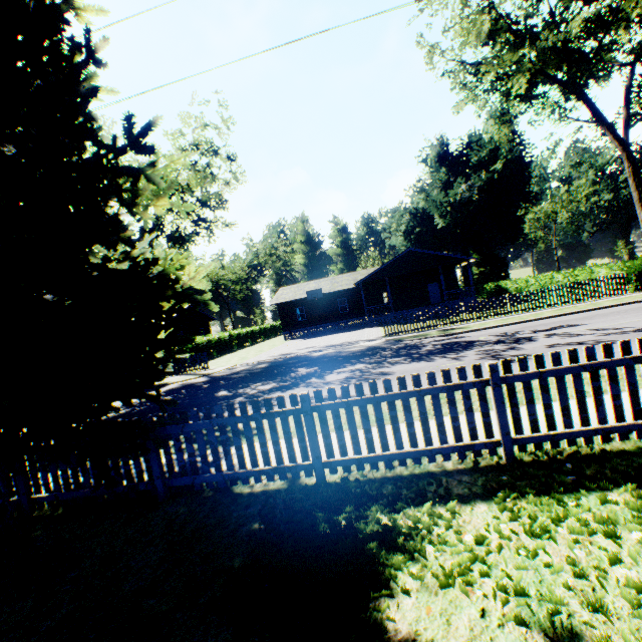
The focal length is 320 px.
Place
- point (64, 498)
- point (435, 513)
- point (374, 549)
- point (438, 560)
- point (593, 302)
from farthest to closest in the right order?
point (593, 302)
point (64, 498)
point (435, 513)
point (374, 549)
point (438, 560)

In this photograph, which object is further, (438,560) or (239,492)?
(239,492)

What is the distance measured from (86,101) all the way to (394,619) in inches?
293

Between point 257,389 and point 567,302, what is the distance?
1802 centimetres

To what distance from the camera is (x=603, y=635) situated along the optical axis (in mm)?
2027

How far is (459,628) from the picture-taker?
2.24 m

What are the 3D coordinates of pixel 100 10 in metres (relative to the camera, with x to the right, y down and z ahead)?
(-3.64, -5.13, 5.30)

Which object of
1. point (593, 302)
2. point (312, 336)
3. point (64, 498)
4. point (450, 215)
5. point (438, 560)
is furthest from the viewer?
point (450, 215)

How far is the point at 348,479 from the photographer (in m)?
4.42

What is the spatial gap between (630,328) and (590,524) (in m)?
10.1

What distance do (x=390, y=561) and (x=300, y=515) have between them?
4.07 feet

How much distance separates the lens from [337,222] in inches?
2940

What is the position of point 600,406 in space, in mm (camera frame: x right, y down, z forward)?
(3468, 1065, 3984)

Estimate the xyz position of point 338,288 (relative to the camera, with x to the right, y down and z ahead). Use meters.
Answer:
(1.96, -3.64, 35.81)

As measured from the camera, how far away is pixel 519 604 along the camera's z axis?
2299 mm

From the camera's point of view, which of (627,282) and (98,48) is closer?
(98,48)

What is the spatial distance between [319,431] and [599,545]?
4.27m

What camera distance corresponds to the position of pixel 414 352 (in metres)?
13.1

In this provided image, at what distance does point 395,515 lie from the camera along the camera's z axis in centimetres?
345

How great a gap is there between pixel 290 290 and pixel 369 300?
1031cm

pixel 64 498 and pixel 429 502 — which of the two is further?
pixel 64 498

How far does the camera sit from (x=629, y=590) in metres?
2.27

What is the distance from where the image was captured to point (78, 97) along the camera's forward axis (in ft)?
16.0
